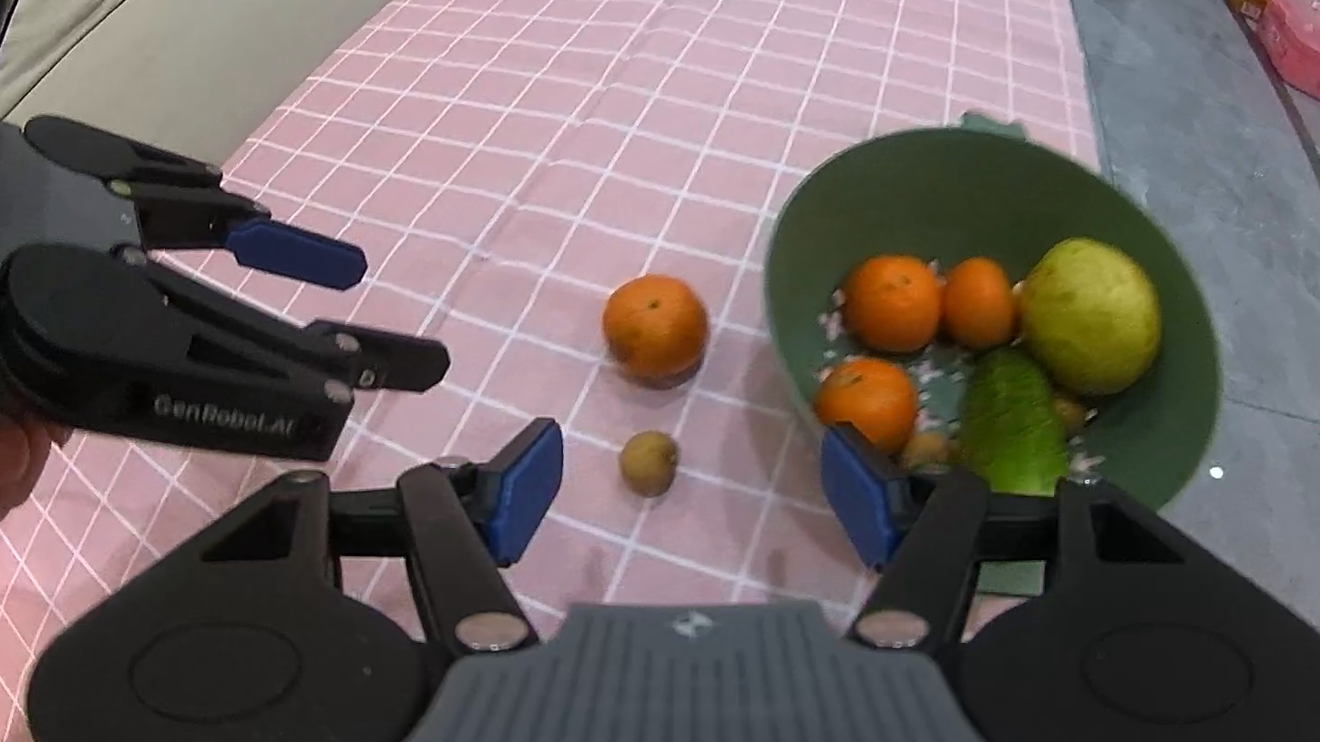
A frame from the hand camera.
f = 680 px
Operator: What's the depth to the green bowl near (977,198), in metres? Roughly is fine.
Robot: I'd estimate 0.30m.
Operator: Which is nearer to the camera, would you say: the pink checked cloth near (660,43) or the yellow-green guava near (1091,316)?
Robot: It looks like the yellow-green guava is nearer.
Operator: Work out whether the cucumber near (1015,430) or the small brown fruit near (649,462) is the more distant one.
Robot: I think the small brown fruit.
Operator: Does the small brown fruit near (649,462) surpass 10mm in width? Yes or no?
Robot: Yes.
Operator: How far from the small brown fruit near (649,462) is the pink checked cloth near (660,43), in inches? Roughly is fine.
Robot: Best guess: 13in.
